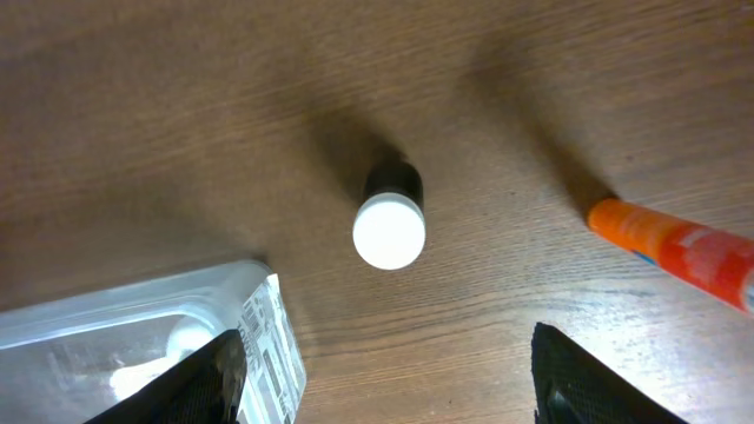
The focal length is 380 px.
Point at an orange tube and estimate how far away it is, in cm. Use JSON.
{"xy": [705, 254], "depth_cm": 16.4}
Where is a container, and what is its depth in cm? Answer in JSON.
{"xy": [92, 343], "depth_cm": 30.7}
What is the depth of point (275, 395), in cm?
23.0
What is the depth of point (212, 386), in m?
0.08
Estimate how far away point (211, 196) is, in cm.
27.5
